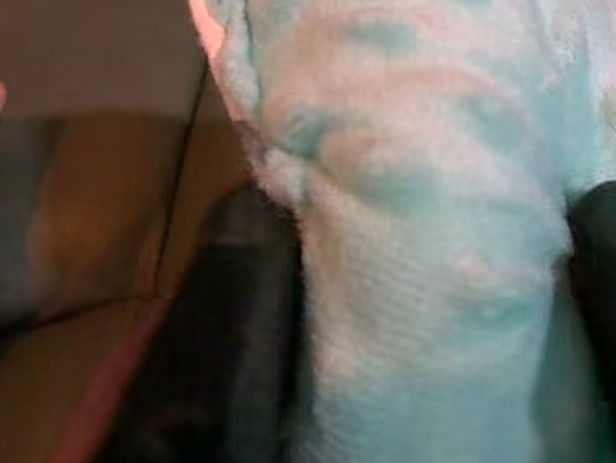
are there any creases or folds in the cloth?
yes, it's wrinkled, especially toward the top.

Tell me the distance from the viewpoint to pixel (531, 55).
Approximately 9.3 cm.

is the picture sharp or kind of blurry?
it's pretty blurry, with soft edges and little fine detail.

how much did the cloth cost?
i can't tell its price from a photo.

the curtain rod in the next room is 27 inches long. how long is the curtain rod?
27 inches

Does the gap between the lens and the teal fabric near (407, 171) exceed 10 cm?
No.

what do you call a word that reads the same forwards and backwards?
it's called a palindrome, like 'level'.

